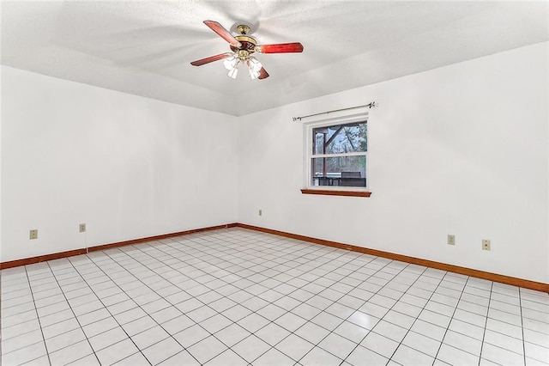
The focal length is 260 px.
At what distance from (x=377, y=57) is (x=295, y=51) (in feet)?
4.14

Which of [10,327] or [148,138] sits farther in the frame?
[148,138]

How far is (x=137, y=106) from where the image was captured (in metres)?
3.99

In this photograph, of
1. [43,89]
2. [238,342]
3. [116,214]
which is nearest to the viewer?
[238,342]

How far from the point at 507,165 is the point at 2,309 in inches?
182

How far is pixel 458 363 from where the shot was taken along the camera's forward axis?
149cm

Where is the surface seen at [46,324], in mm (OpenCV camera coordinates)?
(-1625, 1007, 1860)

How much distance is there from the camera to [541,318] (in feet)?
6.45

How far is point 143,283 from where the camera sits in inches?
101

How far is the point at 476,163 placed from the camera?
2719 mm

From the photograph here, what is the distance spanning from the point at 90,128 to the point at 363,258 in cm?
404

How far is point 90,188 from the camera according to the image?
11.7ft

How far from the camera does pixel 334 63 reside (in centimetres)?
322

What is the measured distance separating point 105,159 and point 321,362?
12.2ft

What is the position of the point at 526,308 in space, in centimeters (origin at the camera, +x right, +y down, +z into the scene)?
(203, 101, 210)

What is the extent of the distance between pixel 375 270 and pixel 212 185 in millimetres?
3248

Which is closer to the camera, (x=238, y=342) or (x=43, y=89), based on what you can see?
(x=238, y=342)

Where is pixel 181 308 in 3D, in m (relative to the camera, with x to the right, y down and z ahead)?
(-0.75, 1.01, 2.10)

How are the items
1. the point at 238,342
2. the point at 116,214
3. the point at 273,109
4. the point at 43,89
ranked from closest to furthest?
the point at 238,342 < the point at 43,89 < the point at 116,214 < the point at 273,109

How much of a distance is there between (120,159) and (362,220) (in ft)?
11.8

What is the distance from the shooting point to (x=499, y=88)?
260 centimetres

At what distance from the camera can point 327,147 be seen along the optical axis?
4.18m

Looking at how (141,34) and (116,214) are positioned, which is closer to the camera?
(141,34)
